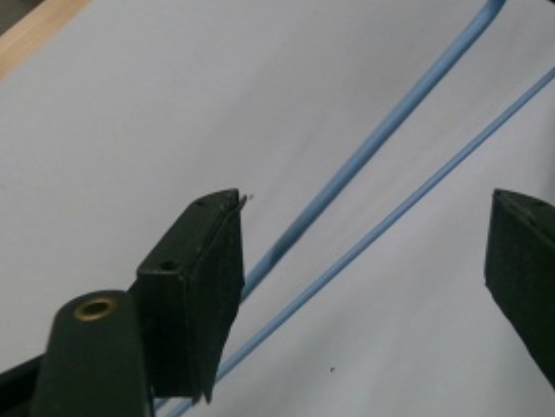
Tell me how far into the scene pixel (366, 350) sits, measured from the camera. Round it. The camera is 21 centimetres from pixel (366, 350).
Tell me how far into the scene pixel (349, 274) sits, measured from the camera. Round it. The camera is 23 centimetres from pixel (349, 274).
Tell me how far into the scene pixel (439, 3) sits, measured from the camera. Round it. The camera is 33 centimetres from pixel (439, 3).
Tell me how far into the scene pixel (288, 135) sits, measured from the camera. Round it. The camera is 29 centimetres from pixel (288, 135).
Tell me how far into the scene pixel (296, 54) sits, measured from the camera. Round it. The camera is 33 centimetres from pixel (296, 54).
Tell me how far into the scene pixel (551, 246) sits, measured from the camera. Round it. The camera is 7 centimetres from pixel (551, 246).
